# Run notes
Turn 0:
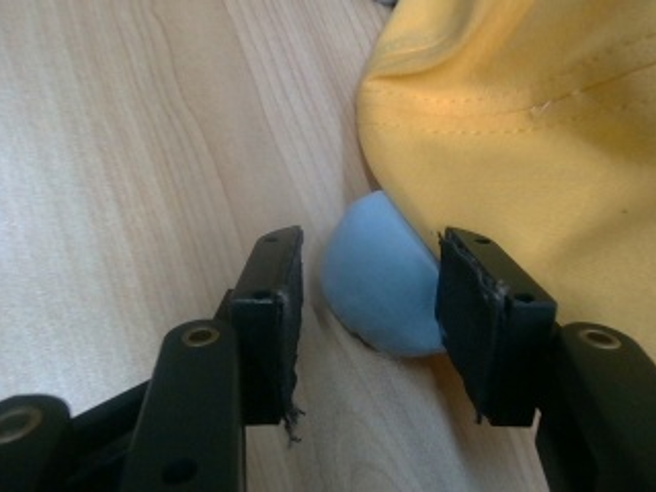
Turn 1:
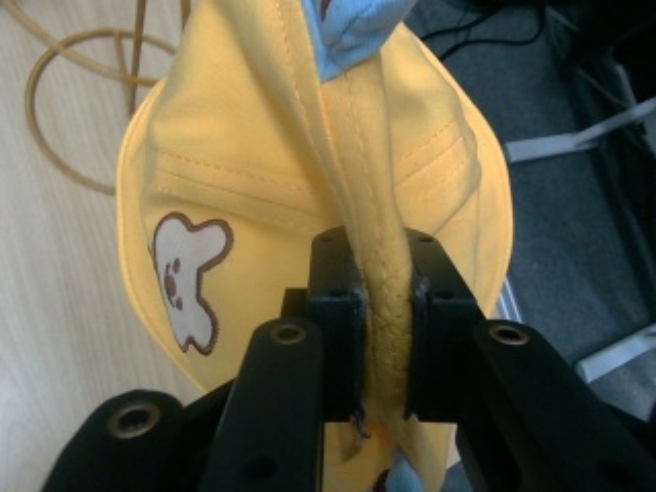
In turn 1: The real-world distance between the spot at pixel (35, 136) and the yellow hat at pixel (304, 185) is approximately 34.0 cm.
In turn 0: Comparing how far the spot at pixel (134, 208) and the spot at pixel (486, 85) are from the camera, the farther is the spot at pixel (486, 85).
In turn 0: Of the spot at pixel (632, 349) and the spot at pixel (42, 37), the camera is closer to the spot at pixel (632, 349).
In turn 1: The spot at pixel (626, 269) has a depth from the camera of 163.4 cm.
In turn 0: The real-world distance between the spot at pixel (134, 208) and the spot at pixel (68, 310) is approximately 3.0 cm.
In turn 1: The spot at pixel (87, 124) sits 38.2 cm from the camera.
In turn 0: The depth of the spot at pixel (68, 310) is 10.8 cm.
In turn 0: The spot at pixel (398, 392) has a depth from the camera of 12.7 cm.
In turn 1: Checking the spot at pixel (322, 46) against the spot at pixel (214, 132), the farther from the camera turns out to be the spot at pixel (214, 132).
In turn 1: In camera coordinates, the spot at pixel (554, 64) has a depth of 169.4 cm.
